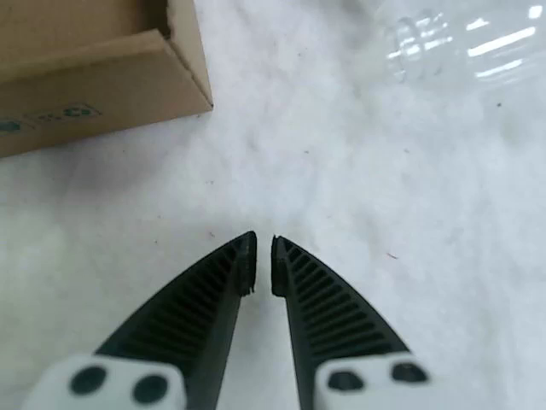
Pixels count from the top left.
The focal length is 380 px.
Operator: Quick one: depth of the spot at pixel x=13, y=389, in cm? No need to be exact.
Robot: 16 centimeters
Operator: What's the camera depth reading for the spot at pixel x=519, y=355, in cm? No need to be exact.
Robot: 17 centimeters
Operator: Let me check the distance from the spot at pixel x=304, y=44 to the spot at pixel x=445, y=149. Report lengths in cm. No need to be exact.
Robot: 8 centimeters
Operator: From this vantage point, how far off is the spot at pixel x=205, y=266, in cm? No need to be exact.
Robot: 12 centimeters
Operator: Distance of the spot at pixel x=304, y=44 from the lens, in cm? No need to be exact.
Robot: 17 centimeters
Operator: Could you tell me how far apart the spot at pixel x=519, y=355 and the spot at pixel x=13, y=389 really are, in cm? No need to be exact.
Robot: 21 centimeters
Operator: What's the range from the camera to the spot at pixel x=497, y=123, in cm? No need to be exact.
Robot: 17 centimeters
